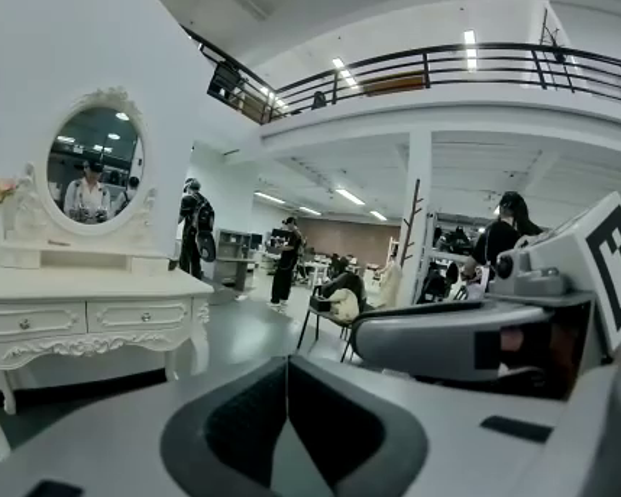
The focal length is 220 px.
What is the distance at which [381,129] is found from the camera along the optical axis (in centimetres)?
225.0

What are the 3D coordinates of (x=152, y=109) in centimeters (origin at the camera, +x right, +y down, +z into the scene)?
(-76.7, -71.1, 82.2)

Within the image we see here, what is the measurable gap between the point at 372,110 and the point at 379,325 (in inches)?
107.62

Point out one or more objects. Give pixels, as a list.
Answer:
- dressing table (78, 297)

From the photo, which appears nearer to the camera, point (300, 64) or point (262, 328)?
point (262, 328)

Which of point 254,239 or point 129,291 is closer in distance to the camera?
point 129,291

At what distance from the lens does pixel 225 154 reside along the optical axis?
12.160ft

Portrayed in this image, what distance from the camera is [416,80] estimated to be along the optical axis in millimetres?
2233

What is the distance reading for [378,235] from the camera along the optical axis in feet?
15.66

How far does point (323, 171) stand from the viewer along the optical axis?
14.182 feet

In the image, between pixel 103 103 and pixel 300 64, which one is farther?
pixel 300 64

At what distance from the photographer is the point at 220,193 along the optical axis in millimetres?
3793

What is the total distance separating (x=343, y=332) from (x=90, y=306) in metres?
2.54

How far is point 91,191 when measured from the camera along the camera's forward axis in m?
0.70

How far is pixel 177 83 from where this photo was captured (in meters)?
0.89

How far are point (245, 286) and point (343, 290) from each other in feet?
8.36

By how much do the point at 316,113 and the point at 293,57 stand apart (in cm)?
147.0

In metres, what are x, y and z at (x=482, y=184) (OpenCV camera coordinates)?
(2.736, -1.004, 2.996)
